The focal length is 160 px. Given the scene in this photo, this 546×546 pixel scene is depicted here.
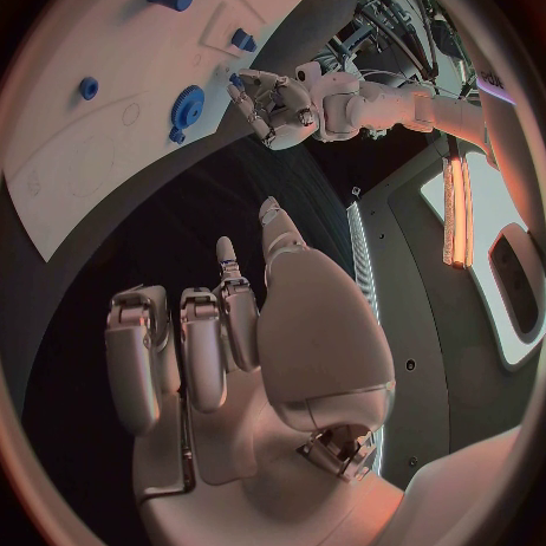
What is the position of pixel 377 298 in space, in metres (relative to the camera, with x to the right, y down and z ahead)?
(1.309, 0.254, 1.729)

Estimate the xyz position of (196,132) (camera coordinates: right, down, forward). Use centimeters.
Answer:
(-15.0, -22.4, 24.5)

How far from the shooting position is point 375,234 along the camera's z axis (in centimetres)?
215.9

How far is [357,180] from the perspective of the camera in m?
2.540

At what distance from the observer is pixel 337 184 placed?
2647 millimetres

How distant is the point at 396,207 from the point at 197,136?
279.8cm

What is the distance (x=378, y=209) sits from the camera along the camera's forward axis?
2.277 metres

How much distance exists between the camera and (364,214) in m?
2.516

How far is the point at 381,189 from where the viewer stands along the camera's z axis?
2.384m

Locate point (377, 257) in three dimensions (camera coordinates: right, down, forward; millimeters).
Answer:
(1492, -180, 1977)

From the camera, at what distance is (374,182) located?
2.518 m

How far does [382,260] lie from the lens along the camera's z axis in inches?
74.29

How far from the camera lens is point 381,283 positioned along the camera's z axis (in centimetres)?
177.1
